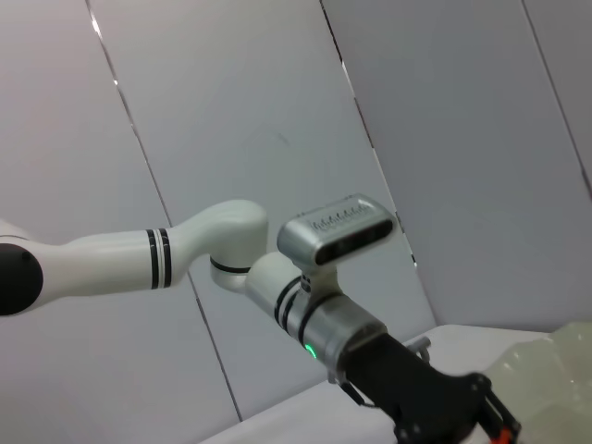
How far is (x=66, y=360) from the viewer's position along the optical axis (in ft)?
2.777

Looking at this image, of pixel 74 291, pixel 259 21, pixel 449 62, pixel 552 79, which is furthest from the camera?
pixel 259 21

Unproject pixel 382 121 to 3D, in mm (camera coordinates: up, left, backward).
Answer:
(184, -145, -1014)

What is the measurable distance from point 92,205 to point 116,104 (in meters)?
0.169

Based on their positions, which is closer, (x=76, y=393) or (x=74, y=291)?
(x=74, y=291)

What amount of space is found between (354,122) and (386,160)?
94 millimetres

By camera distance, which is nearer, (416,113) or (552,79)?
(552,79)

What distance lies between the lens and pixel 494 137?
2.617 feet

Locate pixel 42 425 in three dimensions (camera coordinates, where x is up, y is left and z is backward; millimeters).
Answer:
(-297, 381, -828)

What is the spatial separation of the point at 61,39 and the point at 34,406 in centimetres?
55.8

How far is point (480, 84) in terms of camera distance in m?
0.788

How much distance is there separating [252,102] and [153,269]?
492mm

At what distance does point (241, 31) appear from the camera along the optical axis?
991mm

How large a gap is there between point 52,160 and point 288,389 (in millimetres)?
534

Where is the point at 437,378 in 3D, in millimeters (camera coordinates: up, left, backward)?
(-128, -112, -465)

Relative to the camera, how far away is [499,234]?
0.852 metres

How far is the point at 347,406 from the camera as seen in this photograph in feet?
2.691

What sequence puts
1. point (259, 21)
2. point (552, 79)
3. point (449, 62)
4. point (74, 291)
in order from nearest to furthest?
point (74, 291) → point (552, 79) → point (449, 62) → point (259, 21)

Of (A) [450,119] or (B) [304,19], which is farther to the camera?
(B) [304,19]

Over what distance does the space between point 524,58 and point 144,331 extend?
26.56 inches

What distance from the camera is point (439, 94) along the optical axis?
2.831ft

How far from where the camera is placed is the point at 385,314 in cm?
104.6

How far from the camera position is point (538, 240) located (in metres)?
0.790
